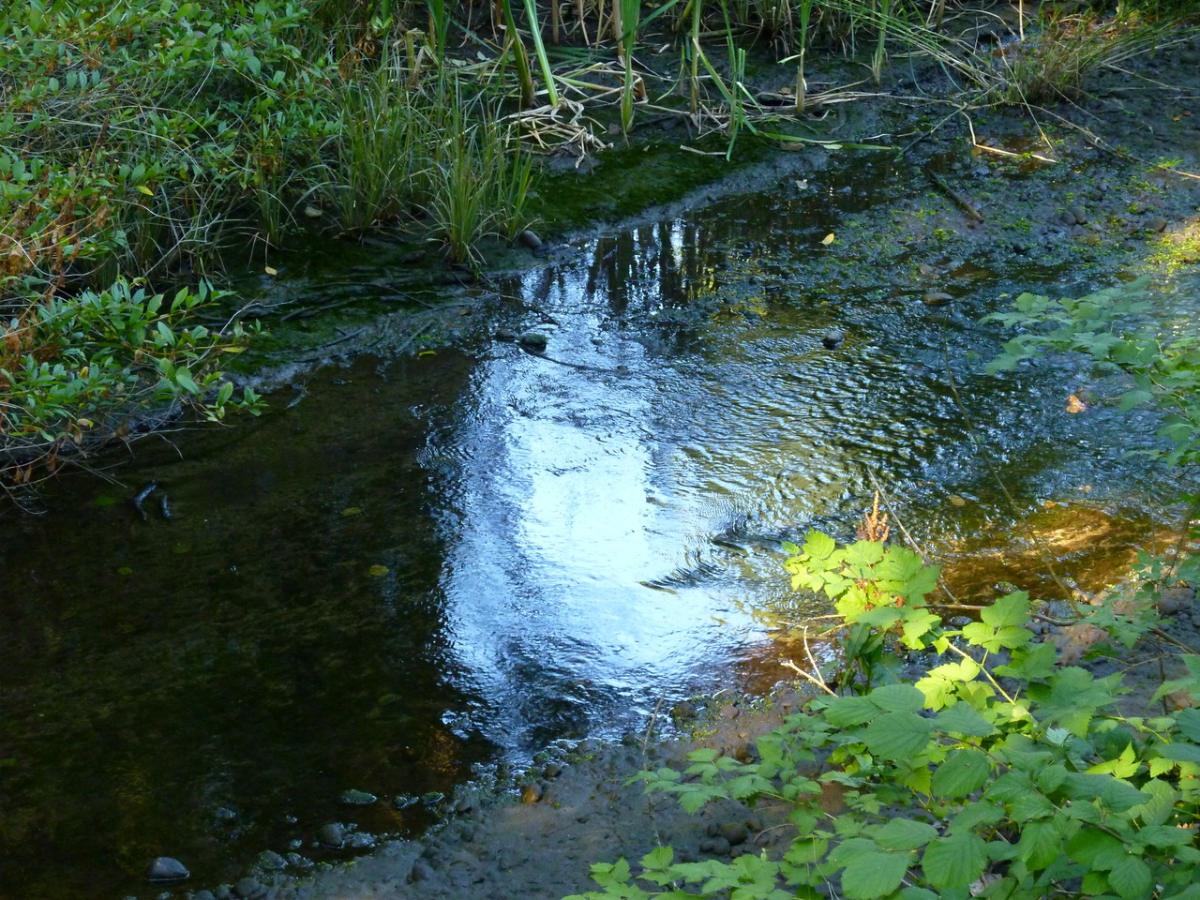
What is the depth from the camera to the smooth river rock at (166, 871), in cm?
538.0
